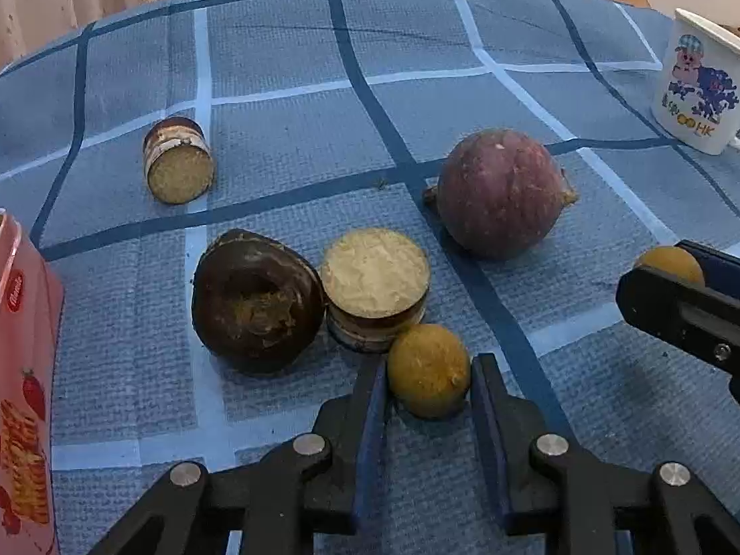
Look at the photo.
If I'm facing the camera, should I look to my left or right of the dark fruit near (258, 296) to find the brown round fruit near (429, 359)?
1. left 2. right
=> 1
Someone meant to say 'the left one' of the brown round fruit near (429, 359) and the dark fruit near (258, 296), as the camera sees them, but said 'the right one' by mistake. Which did they intend, the dark fruit near (258, 296) or the brown round fruit near (429, 359)?
1. the brown round fruit 2. the dark fruit
=> 2
